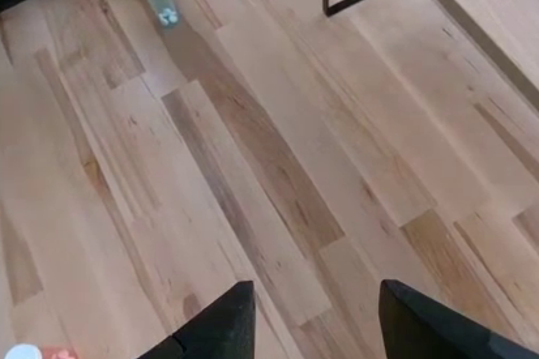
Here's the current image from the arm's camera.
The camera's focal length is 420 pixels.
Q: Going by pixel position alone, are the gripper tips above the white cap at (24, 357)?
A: yes
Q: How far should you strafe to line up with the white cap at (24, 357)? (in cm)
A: left 20.5 centimeters
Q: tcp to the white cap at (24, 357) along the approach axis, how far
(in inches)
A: 6.4 inches
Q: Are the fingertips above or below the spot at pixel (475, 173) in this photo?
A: below
